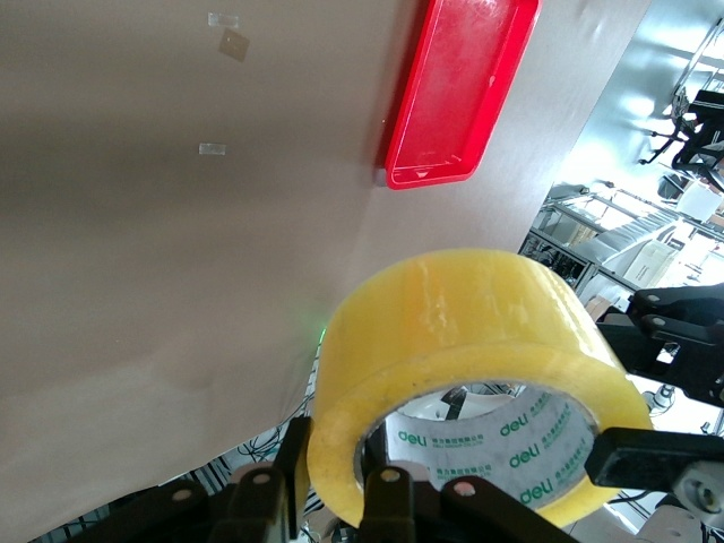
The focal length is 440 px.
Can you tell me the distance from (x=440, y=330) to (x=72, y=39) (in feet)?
1.351

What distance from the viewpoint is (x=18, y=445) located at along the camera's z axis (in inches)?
21.25

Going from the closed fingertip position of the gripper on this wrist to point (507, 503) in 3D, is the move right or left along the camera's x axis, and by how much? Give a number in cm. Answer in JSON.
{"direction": "right", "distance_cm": 4.4}

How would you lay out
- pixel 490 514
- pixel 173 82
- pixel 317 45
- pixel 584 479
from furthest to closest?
pixel 317 45
pixel 173 82
pixel 584 479
pixel 490 514

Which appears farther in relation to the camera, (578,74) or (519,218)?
(519,218)

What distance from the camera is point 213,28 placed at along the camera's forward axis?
16.71 inches

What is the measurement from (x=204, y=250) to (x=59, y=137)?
0.210 meters

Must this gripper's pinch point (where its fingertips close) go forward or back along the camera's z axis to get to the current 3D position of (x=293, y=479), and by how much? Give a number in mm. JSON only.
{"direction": "back", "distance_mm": 38}

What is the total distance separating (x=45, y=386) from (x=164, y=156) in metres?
0.314

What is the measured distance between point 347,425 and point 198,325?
56.2 cm

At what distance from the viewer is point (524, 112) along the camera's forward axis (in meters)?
0.940

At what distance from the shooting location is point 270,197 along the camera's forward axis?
0.592 metres

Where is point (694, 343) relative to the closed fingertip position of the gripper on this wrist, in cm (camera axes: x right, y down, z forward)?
(17.4, -2.9, 5.2)

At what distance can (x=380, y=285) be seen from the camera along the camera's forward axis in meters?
0.143

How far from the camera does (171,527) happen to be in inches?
3.98

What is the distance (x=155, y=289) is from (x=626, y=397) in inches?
21.35

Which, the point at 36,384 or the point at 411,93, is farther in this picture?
the point at 411,93

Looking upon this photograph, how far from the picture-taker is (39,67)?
0.353 metres

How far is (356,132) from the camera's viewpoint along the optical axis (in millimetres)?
636

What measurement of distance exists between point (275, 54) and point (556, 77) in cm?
71.8

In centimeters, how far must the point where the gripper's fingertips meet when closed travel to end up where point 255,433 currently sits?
83.6

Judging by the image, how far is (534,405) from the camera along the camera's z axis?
17.9 centimetres

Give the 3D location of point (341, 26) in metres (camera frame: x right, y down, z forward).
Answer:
(-0.029, -0.298, 0.519)

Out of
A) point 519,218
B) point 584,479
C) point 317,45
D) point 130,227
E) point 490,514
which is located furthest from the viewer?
point 519,218

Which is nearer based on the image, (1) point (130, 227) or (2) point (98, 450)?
(1) point (130, 227)

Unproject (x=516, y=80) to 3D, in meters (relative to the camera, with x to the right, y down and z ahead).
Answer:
(0.294, -0.381, 0.849)

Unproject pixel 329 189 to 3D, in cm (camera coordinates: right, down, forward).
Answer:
(-5.4, -13.1, 66.3)
